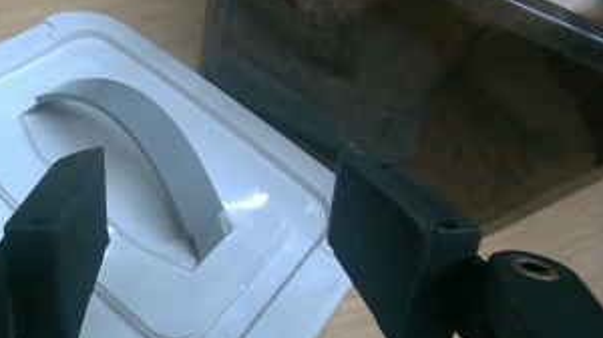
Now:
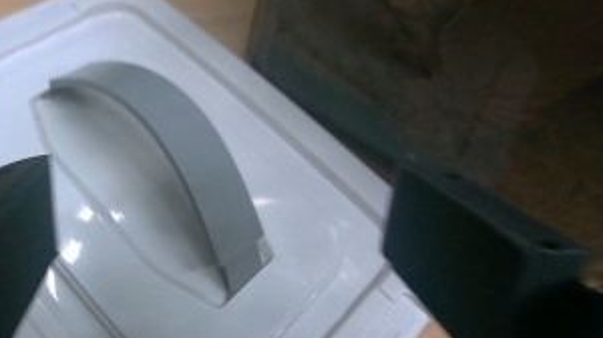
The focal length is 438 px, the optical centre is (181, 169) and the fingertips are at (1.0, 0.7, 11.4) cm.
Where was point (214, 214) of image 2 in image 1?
[182, 195]
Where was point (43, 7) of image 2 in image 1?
[22, 37]
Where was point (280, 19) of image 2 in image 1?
[224, 36]
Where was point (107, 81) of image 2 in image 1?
[88, 94]
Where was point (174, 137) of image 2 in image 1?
[146, 132]
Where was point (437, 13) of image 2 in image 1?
[340, 25]
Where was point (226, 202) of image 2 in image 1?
[191, 185]
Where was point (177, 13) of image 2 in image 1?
[140, 36]
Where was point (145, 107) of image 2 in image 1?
[121, 111]
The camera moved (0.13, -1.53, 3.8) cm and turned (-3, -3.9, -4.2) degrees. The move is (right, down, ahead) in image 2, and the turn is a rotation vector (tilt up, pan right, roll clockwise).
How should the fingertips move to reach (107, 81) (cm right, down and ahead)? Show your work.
Match in image 1: (88, 94)
Lens distortion: small
Corrected for the turn = (88, 94) rotated by (3, 3.9, 4.2) degrees = (124, 66)
Shift in x = 124 − 107 = 17 px
Pixels from centre = 124 − 181 = -57 px
Depth = (focal length × move right − pixels from centre × move ahead) ÷ shift = (438 × 0.13 − (-57) × 3.8) ÷ 17 = (56.94 − (-216.6)) ÷ 17 = 273.54 ÷ 17 = 16.1 cm
Right of the camera = (x − centre x) × depth ÷ focal length = (107 − 181) × 16.1 ÷ 438 = -2.7 cm
Down from the camera = (y − centre y) × depth ÷ focal length = (81 − 169) × 16.1 ÷ 438 = -3.2 cm
From the fingertips = (right, down, depth) − fingertips = (-2.7, -3.2, 16.1) − (1.0, 0.7, 11.4) = (-3.7, -3.9, 4.7) cm
Between the fingers? no
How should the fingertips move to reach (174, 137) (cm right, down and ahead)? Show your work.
Match in image 1: (146, 132)
Lens distortion: small
Corrected for the turn = (146, 132) rotated by (3, 3.9, 4.2) degrees = (179, 108)
Shift in y = 108 − 137 = -29 px
Pixels from centre = 108 − 169 = -61 px
Depth = (focal length × move down − pixels from centre × move ahead) ÷ shift = (438 × (-1.53) − (-61) × 3.8) ÷ (-29) = (-670.14 − (-231.8)) ÷ (-29) = -438.34 ÷ (-29) = 15.1 cm
Right of the camera = (x − centre x) × depth ÷ focal length = (174 − 181) × 15.1 ÷ 438 = -0.2 cm
Down from the camera = (y − centre y) × depth ÷ focal length = (137 − 169) × 15.1 ÷ 438 = -1.1 cm
From the fingertips = (right, down, depth) − fingertips = (-0.2, -1.1, 15.1) − (1.0, 0.7, 11.4) = (-1.2, -1.8, 3.7) cm
Between the fingers? no
